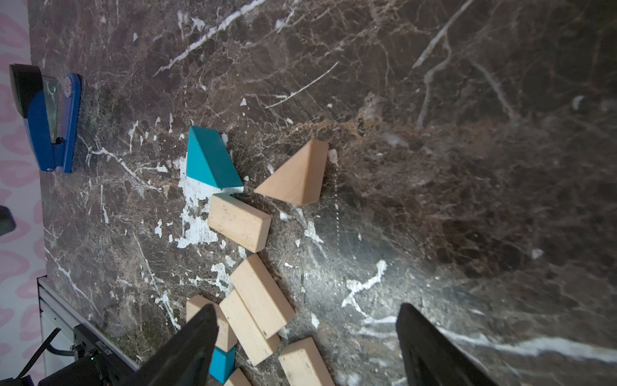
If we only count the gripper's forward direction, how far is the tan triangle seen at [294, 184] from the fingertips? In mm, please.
about 64mm

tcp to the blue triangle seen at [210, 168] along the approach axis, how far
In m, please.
about 0.102m

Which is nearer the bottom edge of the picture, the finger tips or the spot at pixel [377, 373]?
the spot at pixel [377, 373]

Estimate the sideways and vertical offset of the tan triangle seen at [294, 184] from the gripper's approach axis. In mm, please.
9mm left; 31mm up

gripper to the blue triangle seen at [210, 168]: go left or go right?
left

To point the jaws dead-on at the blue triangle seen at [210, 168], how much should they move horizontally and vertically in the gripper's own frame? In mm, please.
79mm left; 27mm up

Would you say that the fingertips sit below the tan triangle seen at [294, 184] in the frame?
yes

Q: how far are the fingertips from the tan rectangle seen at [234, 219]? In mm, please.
about 113mm

